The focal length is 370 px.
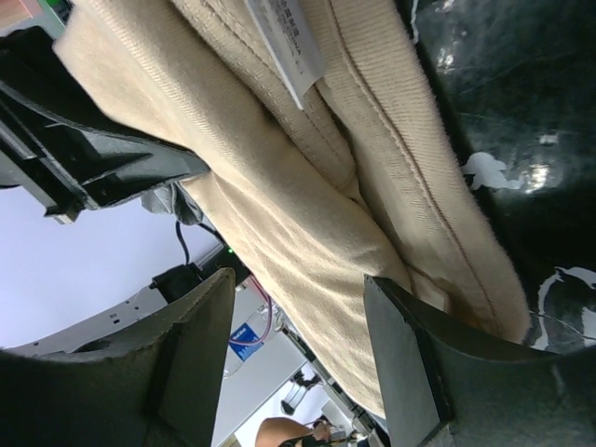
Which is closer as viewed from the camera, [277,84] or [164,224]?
[277,84]

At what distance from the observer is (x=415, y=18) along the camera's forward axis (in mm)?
66

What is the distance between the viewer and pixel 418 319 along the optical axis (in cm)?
8.8

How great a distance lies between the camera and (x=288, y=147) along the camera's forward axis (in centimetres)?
12.2

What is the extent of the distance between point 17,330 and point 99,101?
29.77 inches

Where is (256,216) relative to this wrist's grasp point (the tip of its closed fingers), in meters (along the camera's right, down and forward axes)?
(-0.021, -0.025, 0.035)

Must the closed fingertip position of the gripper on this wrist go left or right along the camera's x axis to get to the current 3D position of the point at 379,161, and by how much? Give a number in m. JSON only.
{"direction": "right", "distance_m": 0.023}

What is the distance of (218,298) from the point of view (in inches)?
4.63

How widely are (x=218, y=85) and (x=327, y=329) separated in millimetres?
129

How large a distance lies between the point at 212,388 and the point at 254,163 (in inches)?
2.87

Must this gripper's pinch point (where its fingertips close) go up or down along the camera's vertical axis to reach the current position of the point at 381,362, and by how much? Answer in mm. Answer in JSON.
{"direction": "down", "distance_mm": 24}

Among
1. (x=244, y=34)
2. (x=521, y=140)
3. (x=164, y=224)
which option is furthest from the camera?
(x=164, y=224)

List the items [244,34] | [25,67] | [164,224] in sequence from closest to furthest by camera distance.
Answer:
[244,34] → [25,67] → [164,224]

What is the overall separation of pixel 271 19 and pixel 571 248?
0.260 ft

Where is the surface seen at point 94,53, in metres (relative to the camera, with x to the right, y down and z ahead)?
(-0.095, -0.079, 0.165)

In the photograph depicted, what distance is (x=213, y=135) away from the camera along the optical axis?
0.121 metres

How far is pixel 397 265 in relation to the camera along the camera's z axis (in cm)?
12.7

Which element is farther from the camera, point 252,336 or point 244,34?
point 252,336

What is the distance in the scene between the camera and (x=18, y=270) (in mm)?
681

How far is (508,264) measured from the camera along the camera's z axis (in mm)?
91

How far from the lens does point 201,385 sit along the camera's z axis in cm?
9.8

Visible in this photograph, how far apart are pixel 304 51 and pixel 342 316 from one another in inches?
4.82

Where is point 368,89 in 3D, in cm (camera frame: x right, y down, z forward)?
(1.5, -3.2, 8.5)

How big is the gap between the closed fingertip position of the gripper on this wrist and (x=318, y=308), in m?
0.046

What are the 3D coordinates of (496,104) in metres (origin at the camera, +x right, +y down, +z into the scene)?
(0.035, -0.022, 0.065)

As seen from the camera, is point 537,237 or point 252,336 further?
point 252,336

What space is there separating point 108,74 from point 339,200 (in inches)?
5.22
